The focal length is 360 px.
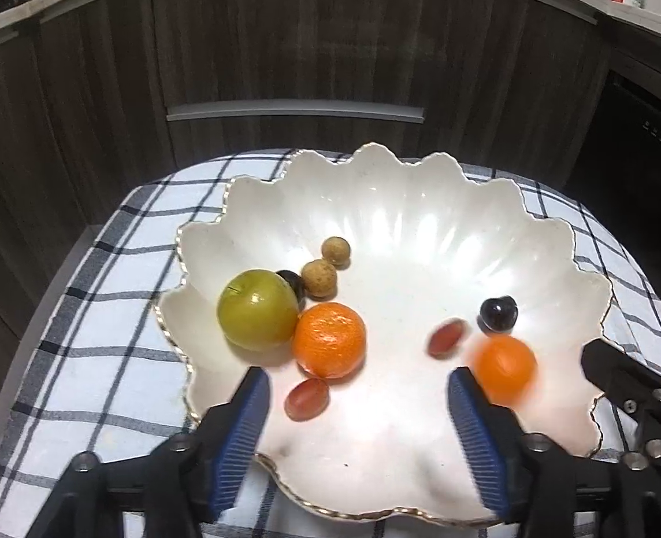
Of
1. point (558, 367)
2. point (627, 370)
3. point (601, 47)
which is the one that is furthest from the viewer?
point (601, 47)

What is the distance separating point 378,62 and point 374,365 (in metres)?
0.63

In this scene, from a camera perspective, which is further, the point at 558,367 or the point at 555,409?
the point at 558,367

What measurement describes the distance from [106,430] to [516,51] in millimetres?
863

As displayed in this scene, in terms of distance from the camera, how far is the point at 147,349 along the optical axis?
0.736 feet

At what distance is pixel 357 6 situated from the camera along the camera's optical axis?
0.54 metres

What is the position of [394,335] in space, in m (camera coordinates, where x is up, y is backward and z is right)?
(-0.045, -0.235, 0.043)

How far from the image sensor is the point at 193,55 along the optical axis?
2.018ft

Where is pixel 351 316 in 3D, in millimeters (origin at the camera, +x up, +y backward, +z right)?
(-27, -204, 12)

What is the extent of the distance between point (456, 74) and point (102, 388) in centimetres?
77.1

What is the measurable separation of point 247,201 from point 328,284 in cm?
8.7

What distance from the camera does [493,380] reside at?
179mm

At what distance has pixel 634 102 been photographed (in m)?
0.45

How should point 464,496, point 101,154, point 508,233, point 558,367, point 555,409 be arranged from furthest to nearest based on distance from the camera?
1. point 101,154
2. point 508,233
3. point 558,367
4. point 555,409
5. point 464,496

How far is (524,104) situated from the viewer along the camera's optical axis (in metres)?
0.65

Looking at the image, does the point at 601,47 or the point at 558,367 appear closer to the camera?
the point at 558,367

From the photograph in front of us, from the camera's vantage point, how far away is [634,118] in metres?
0.46

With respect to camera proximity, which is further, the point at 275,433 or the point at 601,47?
the point at 601,47

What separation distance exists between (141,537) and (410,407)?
0.593ft

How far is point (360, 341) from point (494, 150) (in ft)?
2.41

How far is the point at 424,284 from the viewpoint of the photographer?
0.27 meters

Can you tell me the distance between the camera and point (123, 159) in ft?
2.59

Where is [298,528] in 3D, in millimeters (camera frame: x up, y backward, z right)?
(-136, -151, -20)
